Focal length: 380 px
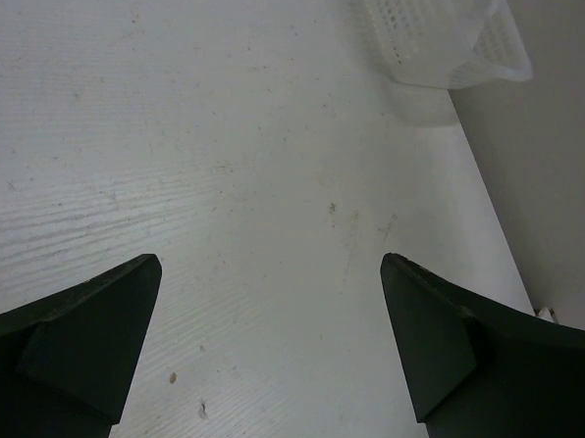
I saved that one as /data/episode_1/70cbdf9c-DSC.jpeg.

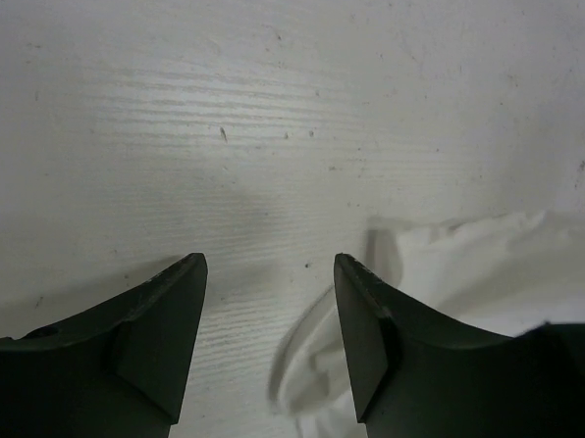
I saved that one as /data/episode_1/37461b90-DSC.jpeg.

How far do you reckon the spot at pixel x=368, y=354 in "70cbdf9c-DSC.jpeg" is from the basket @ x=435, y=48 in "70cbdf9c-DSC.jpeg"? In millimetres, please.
339 mm
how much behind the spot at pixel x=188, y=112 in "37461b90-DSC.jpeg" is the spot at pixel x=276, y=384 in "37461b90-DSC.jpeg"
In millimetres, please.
32 mm
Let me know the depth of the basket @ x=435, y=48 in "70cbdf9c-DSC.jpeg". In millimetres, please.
433 mm
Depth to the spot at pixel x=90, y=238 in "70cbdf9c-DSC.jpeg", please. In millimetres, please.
208 mm
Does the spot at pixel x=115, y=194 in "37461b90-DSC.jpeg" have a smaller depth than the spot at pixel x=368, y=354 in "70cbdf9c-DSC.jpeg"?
yep
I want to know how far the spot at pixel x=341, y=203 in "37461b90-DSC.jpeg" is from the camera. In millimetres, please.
192 mm
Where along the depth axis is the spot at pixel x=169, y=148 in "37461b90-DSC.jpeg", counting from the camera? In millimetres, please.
148 mm
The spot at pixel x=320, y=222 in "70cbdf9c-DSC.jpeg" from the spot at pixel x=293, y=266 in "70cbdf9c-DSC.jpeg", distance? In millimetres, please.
53 mm
